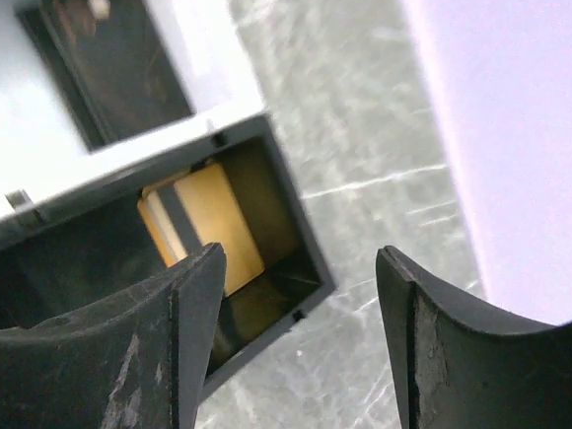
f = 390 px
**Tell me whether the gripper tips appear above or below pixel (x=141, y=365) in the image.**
The gripper tips appear above pixel (x=141, y=365) in the image.

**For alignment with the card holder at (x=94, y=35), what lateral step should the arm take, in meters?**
It comes to 0.125 meters to the left.

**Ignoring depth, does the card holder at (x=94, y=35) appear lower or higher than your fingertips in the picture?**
In the picture, the card holder at (x=94, y=35) appears higher than the fingertips.

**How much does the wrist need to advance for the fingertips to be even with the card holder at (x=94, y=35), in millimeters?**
134 millimeters from the fingertips.

